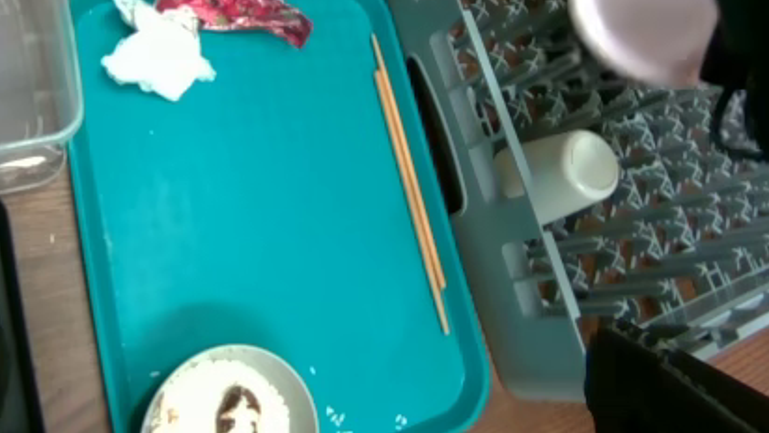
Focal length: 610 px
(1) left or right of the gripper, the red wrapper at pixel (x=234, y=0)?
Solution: Pretty sure it's left.
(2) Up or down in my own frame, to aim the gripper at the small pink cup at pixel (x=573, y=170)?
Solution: In the tool frame, pointing straight at the small pink cup at pixel (x=573, y=170) requires the gripper to move down.
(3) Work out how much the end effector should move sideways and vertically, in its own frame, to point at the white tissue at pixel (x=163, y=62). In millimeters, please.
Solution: To center the white tissue at pixel (x=163, y=62) on the tool axis, the gripper moves 107 mm to the left and 89 mm down.
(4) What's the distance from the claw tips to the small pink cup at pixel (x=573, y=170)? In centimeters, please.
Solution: approx 43.7 cm
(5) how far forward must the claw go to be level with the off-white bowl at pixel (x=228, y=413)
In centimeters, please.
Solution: Approximately 21.9 cm.
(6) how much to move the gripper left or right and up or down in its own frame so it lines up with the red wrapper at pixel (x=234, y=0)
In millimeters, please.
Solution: In the gripper frame, pointing the fingers straight at the red wrapper at pixel (x=234, y=0) calls for a shift of 56 mm to the left and 57 mm down.
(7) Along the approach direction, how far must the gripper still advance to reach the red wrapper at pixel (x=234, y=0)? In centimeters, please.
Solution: 43.6 cm forward.
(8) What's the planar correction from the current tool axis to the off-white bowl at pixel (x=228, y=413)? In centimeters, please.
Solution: Move the gripper 5.0 cm to the left and 29.0 cm down.
